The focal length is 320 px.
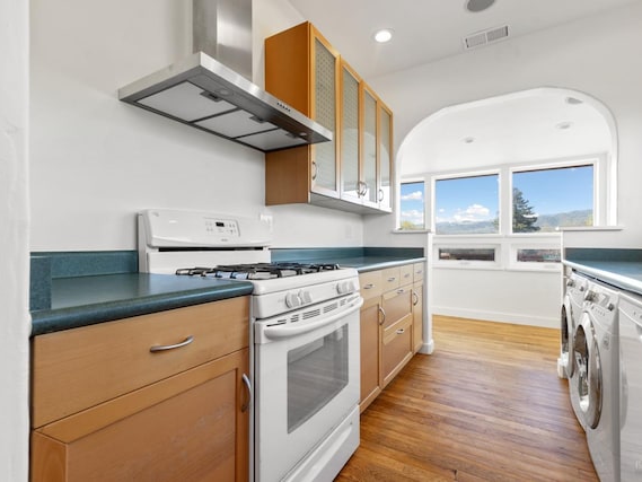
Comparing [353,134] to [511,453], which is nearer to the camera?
[511,453]

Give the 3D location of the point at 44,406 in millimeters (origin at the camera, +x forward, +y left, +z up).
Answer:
(579, 504, -302)

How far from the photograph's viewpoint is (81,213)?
118cm

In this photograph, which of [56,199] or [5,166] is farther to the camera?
[56,199]

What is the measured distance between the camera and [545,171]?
452cm

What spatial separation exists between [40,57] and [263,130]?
34.9 inches

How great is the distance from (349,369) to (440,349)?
1.98m

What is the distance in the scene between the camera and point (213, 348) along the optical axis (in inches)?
36.2

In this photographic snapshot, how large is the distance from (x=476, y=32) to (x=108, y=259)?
3.00 m

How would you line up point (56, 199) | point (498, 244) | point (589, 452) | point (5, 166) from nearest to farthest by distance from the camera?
point (5, 166)
point (56, 199)
point (589, 452)
point (498, 244)

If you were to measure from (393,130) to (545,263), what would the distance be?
2801 mm

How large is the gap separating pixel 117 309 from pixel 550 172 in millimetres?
5329

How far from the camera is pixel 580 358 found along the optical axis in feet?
5.57

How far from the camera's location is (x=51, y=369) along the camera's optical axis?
1.92ft

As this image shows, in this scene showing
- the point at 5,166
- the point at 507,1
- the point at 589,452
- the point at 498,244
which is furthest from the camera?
the point at 498,244

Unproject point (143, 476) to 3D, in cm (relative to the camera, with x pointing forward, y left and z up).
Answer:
(75, 42, -55)

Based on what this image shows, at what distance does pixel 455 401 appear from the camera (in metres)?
2.14

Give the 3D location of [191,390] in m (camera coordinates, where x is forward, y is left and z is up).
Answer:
(0.86, 0.35, -0.40)

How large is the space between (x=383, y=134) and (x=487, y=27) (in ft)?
3.57

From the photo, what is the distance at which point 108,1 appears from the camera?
126 centimetres

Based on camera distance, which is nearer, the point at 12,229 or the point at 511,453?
the point at 12,229

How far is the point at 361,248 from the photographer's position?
331cm

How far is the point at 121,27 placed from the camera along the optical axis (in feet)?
4.26
